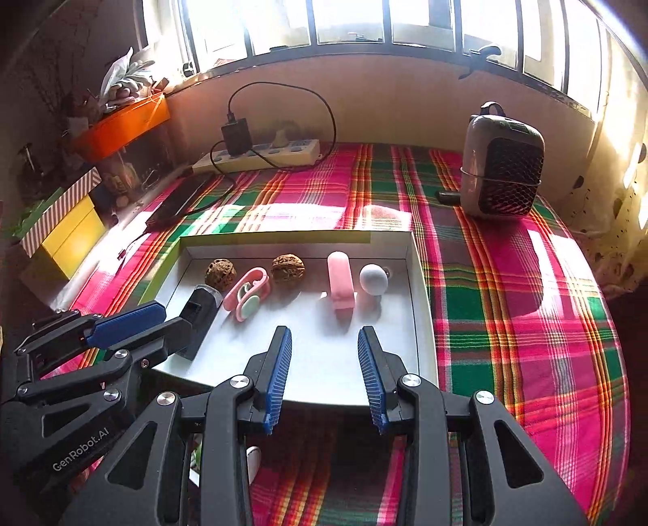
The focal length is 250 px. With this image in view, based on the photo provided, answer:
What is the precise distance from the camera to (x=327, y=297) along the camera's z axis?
21.3 cm

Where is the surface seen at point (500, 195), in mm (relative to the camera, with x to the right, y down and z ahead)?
(211, -90, 229)

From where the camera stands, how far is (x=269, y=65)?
367 mm

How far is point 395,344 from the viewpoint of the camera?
177mm

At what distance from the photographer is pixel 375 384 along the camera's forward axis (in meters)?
0.080

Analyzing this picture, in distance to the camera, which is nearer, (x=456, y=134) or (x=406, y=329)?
(x=406, y=329)

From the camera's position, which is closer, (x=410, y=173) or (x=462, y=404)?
(x=462, y=404)

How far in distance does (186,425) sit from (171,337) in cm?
6.7

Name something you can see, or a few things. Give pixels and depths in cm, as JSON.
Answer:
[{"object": "pink clip", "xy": [246, 297], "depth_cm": 19.9}, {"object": "shallow white tray", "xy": [423, 308], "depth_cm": 17.0}, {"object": "pink oblong case", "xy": [341, 283], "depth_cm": 19.3}, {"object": "small grey heater", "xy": [501, 174], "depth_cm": 21.1}]

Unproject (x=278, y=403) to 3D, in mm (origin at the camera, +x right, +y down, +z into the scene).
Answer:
(-16, 47, 80)

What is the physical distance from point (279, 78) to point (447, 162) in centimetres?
37.1

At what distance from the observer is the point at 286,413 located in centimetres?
15.0

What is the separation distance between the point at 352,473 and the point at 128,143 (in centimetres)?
61.5

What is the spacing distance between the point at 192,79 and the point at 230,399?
2.146 feet

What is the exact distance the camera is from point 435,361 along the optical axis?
130mm

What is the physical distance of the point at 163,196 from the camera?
0.412 metres

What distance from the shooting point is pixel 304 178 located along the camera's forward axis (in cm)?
36.5

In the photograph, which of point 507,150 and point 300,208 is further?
point 300,208
